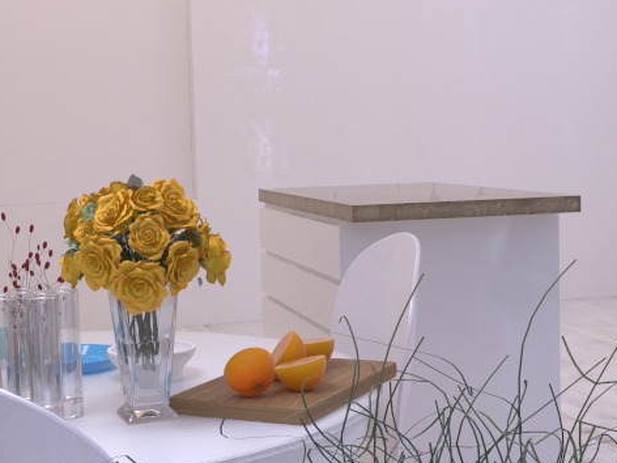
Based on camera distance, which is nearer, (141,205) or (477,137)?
(141,205)

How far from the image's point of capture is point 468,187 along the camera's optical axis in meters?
3.79

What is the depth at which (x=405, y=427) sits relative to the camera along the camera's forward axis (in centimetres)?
323

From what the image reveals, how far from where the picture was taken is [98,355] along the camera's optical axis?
2.11 metres

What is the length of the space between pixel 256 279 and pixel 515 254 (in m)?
3.33

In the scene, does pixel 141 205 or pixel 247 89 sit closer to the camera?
pixel 141 205

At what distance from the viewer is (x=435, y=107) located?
668 centimetres

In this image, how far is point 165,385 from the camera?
1.65 meters

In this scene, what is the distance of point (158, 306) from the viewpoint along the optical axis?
158 centimetres

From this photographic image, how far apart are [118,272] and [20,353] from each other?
0.20m

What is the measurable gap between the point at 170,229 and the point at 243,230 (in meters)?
4.78

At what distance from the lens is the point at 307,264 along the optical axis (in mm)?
3495

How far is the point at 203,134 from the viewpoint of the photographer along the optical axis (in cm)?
635

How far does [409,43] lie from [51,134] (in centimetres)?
207

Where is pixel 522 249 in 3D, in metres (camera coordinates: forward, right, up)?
(3.28, 0.61, -0.05)

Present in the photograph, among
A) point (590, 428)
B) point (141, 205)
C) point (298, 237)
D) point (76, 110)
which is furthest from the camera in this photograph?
point (76, 110)

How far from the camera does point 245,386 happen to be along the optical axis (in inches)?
64.8

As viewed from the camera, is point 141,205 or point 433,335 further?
point 433,335

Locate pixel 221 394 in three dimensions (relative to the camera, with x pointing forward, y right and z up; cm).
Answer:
(169, -13, -24)

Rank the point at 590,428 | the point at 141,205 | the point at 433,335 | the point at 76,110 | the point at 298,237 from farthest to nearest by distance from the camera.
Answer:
1. the point at 76,110
2. the point at 590,428
3. the point at 298,237
4. the point at 433,335
5. the point at 141,205

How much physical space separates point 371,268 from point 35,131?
14.3 ft

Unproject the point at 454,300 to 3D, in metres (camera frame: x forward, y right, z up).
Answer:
(3.24, 0.41, -0.19)

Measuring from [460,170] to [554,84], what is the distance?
2.55 feet
